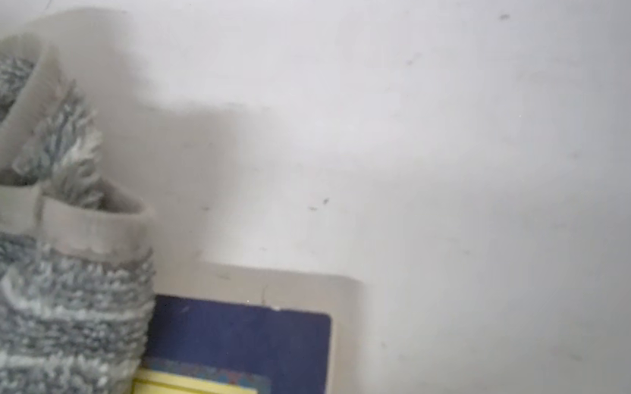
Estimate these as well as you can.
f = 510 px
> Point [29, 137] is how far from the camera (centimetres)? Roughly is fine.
About 10 centimetres from the camera.
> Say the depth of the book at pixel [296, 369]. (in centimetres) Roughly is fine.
Roughly 11 centimetres.
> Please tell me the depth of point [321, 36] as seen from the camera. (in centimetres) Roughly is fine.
Close to 13 centimetres.
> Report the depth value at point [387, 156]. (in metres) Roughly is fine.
That's 0.12 metres.
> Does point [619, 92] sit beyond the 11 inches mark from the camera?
No.
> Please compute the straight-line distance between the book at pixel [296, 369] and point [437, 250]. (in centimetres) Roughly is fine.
Best guess: 4 centimetres.
